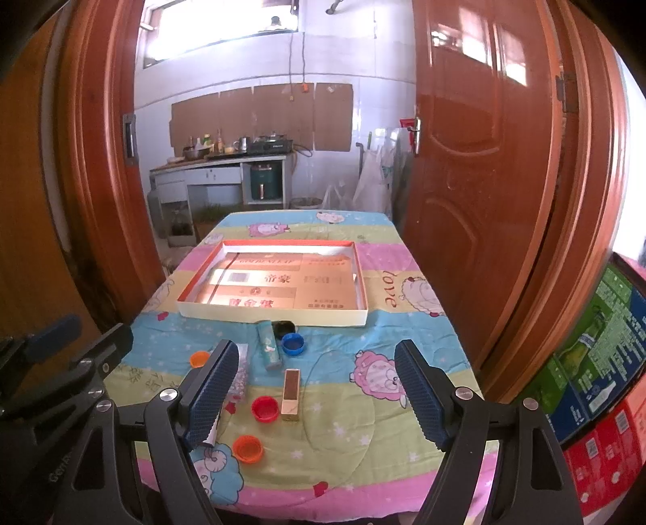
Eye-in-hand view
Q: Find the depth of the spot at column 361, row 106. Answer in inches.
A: 71.8 inches or so.
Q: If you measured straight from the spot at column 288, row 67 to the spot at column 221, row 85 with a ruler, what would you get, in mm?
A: approx 645 millimeters
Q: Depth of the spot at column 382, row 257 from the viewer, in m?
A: About 0.548 meters from the camera.
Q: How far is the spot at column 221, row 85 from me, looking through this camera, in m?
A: Close to 1.693 meters.
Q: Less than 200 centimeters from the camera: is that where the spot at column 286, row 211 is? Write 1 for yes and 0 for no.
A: 1
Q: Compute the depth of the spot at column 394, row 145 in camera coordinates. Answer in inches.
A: Depth: 78.4 inches.
